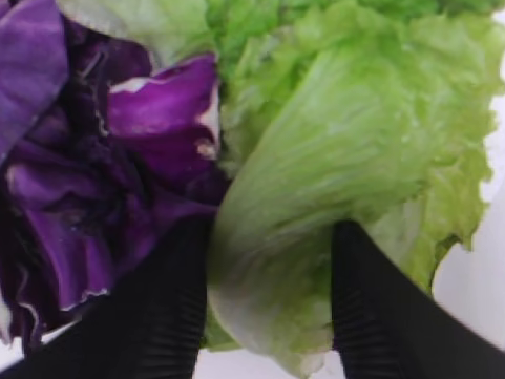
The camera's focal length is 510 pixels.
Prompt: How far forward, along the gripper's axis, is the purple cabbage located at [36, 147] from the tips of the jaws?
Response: ~1.8 centimeters

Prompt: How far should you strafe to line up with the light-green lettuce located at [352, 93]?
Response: right by 1.6 centimeters

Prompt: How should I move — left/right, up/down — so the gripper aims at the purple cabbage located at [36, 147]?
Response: left by 5.8 centimeters / up by 2.1 centimeters

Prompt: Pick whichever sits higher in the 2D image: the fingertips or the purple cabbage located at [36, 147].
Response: the purple cabbage located at [36, 147]

